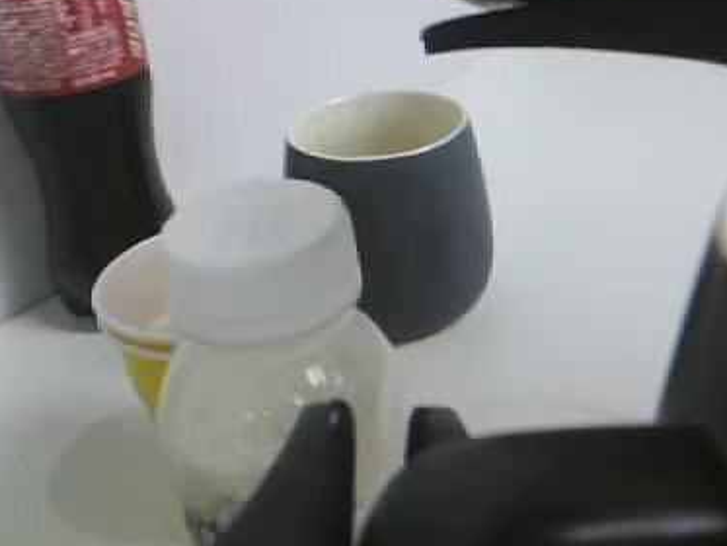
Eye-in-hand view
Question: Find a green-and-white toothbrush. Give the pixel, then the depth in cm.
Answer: no green-and-white toothbrush in this image

